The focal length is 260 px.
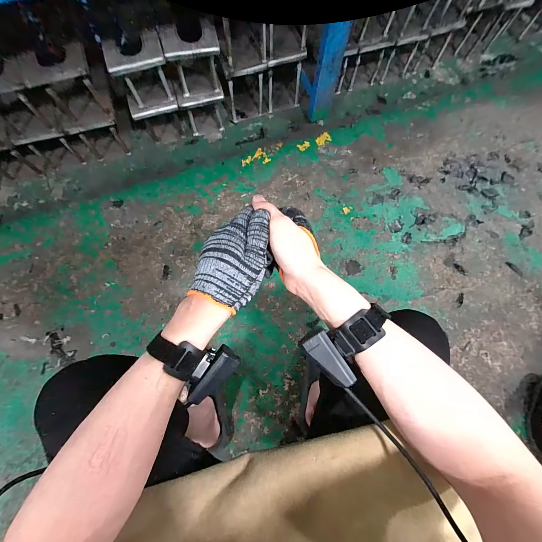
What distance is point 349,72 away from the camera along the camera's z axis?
1128mm

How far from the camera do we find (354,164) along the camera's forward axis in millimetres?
1046

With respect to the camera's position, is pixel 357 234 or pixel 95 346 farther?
pixel 357 234

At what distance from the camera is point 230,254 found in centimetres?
28.8

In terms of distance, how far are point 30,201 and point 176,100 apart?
0.644 meters

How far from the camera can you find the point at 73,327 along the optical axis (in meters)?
0.806

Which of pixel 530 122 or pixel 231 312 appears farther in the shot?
pixel 530 122

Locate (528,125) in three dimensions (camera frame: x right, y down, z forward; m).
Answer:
(1.190, -0.672, 1.183)

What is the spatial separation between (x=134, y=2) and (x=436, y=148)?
1.181 metres

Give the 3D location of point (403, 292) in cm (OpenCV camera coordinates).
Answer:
(44.7, 7.2, 86.2)

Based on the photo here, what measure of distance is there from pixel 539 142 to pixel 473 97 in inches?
14.16

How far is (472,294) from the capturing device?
873 mm

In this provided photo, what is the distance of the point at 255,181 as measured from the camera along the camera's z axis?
1002 mm

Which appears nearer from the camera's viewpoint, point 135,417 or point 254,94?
point 135,417

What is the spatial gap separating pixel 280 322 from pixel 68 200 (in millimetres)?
903

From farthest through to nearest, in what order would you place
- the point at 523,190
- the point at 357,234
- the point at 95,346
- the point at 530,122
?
the point at 530,122, the point at 523,190, the point at 357,234, the point at 95,346

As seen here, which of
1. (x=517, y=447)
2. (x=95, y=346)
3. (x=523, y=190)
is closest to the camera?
(x=517, y=447)

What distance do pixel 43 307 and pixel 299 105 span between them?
1228 millimetres

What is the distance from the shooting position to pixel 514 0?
116.3cm

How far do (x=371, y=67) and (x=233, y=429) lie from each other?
1.584 metres

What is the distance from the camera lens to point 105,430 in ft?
0.786

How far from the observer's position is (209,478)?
30.5cm

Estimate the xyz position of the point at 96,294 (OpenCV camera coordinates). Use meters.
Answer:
(-0.570, 0.077, 0.836)
